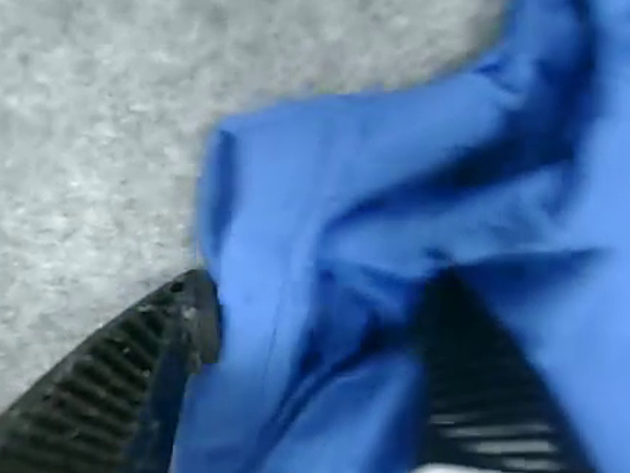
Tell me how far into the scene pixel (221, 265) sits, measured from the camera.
About 11.0 cm
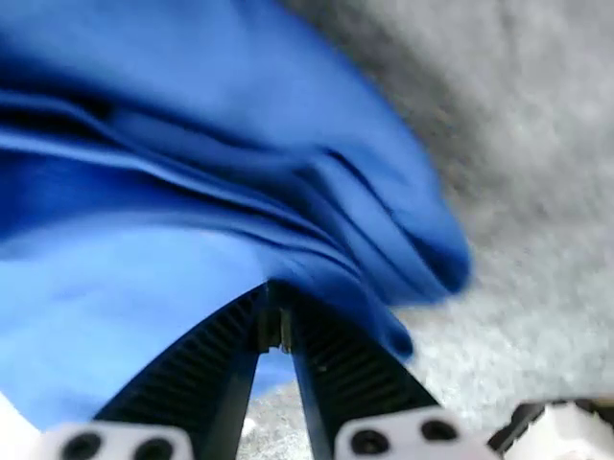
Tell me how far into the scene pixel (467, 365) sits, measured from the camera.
About 17.8 cm
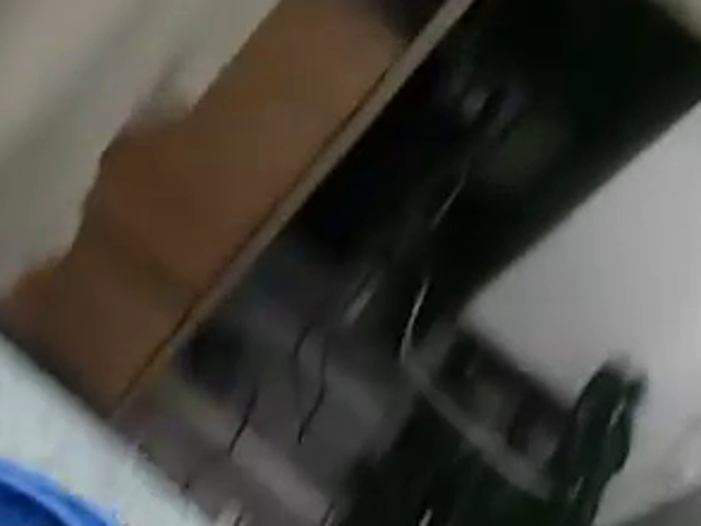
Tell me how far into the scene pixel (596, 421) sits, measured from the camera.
About 143.3 cm
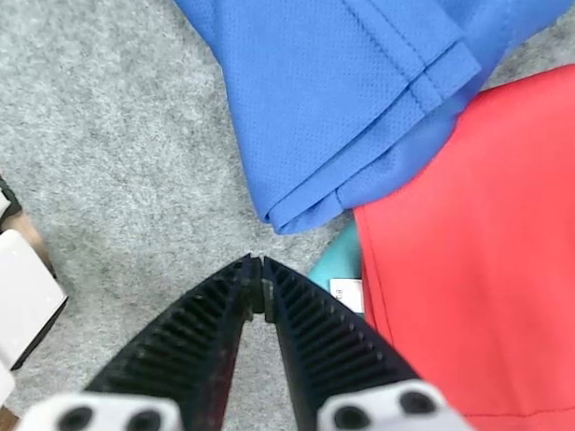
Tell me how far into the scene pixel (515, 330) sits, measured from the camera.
About 17.6 cm
